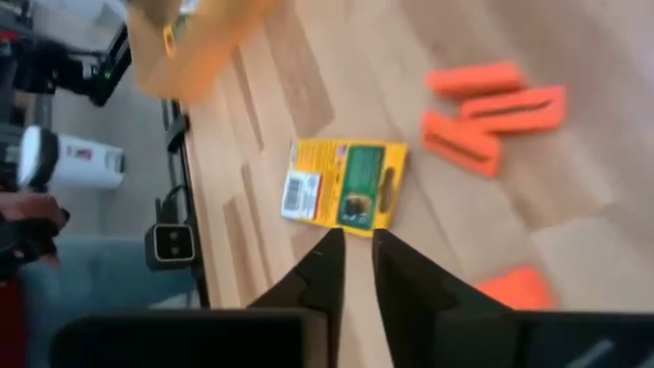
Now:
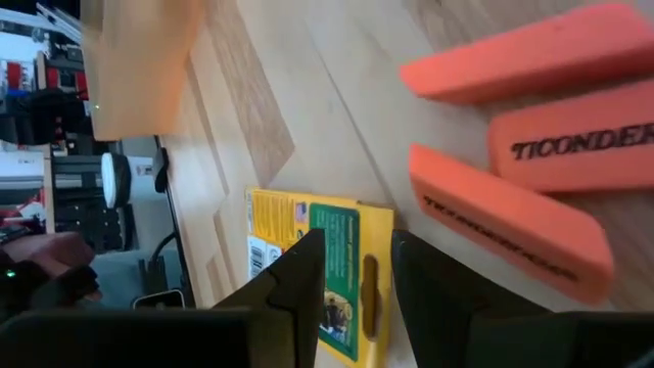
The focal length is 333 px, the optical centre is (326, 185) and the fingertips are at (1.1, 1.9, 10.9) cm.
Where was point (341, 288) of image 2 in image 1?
[365, 191]
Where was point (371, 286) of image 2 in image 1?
[389, 183]
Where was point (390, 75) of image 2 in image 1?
[410, 80]
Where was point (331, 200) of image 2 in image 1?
[366, 141]
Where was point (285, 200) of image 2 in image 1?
[329, 144]
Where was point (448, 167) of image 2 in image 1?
[442, 119]
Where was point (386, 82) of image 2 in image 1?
[407, 83]
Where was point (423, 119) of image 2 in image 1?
[429, 102]
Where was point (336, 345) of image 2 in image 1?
[357, 225]
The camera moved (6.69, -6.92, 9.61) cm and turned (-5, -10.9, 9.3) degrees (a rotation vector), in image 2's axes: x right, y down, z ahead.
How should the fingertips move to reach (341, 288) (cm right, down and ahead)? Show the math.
In image 1: (365, 191)
Lens distortion: small
Without the rotation = (365, 191) rotated by (5, 10.9, -9.3) degrees = (430, 150)
Disparity in y = 150 - 288 = -138 px
Pixels from centre = 150 - 185 = -35 px
Depth = (focal length · move down - pixels from centre · move ahead) / disparity = (333 · (-6.92) - (-35) · 9.61) / (-138) = (-2304.36 - (-336.35)) / (-138) = -1968.01 / (-138) = 14.3 cm
Right of the camera = (x - centre x) · depth / focal length = (341 - 326) · 14.3 / 333 = 0.6 cm
Down from the camera = (y - centre y) · depth / focal length = (288 - 185) · 14.3 / 333 = 4.4 cm
From the fingertips = (right, down, depth) - fingertips = (0.6, 4.4, 14.3) - (1.1, 1.9, 10.9) = (-0.5, 2.5, 3.4) cm
Is that point where the fingertips would close? no
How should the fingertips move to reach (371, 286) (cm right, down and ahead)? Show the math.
In image 1: (389, 183)
Lens distortion: small
Without the rotation = (389, 183) rotated by (5, 10.9, -9.3) degrees = (455, 137)
Disparity in y = 137 - 286 = -149 px
Pixels from centre = 137 - 185 = -48 px
Depth = (focal length · move down - pixels from centre · move ahead) / disparity = (333 · (-6.92) - (-48) · 9.61) / (-149) = (-2304.36 - (-461.28)) / (-149) = -1843.08 / (-149) = 12.4 cm
Right of the camera = (x - centre x) · depth / focal length = (371 - 326) · 12.4 / 333 = 1.7 cm
Down from the camera = (y - centre y) · depth / focal length = (286 - 185) · 12.4 / 333 = 3.8 cm
From the fingertips = (right, down, depth) - fingertips = (1.7, 3.8, 12.4) - (1.1, 1.9, 10.9) = (0.6, 1.9, 1.5) cm
Is that point where the fingertips would close? no
